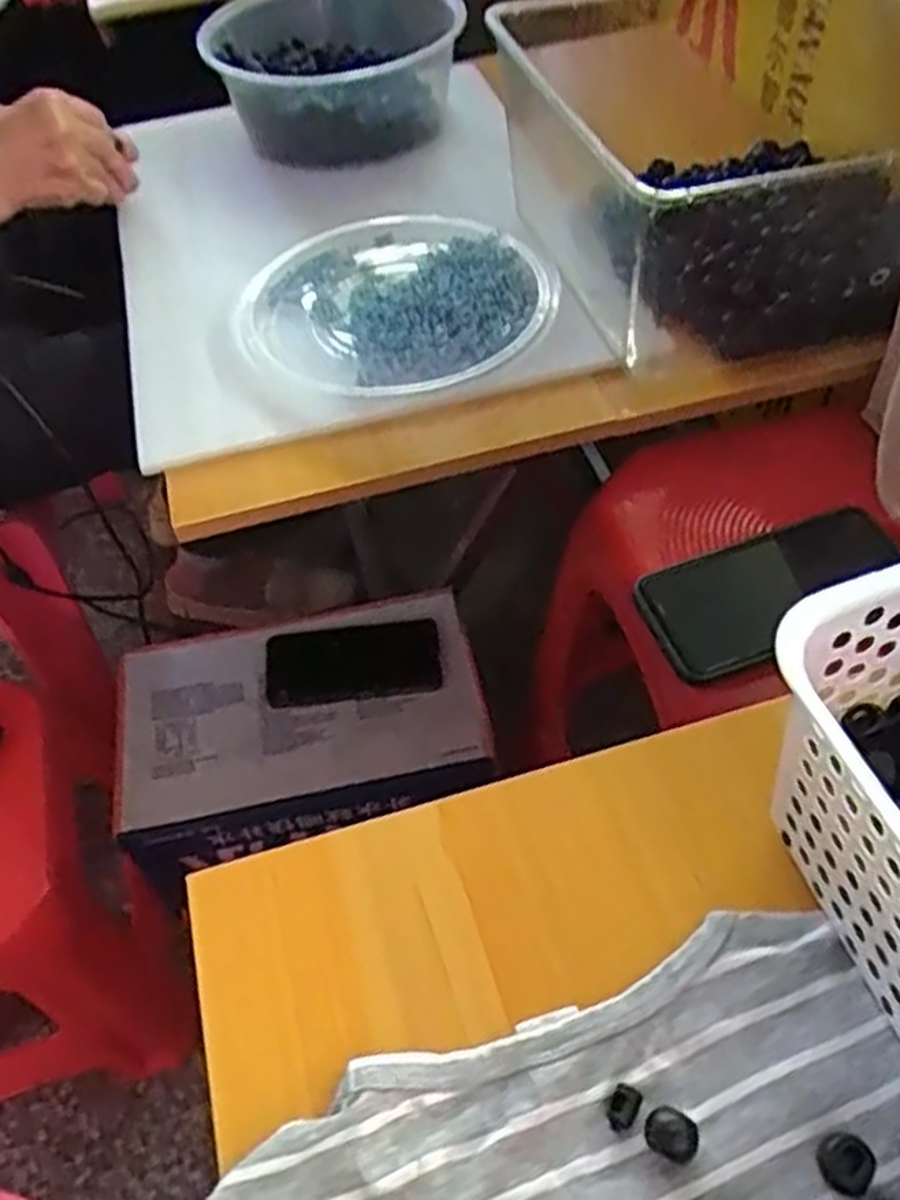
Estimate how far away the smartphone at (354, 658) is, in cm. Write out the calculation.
Edge pixels: (264, 674), (441, 653)
Real size across the view ≈ 16.9 cm
Size in the image = sqrt((441 - 264)^2 + (674 - 653)^2) = 178 px
Focal length ≈ 940 px
Distance from the camera = focal length * real size / size in the image = 940 * 16.9 / 178 = 89.2 cm
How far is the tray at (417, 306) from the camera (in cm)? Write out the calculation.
Edge pixels: (236, 316), (559, 295)
Real size across the view ≈ 24.2 cm
Size in the image = sqrt((559 - 236)^2 + (316 - 295)^2) = 324 px
Distance from the camera = focal length * real size / size in the image = 940 * 24.2 / 324 = 70.2 cm
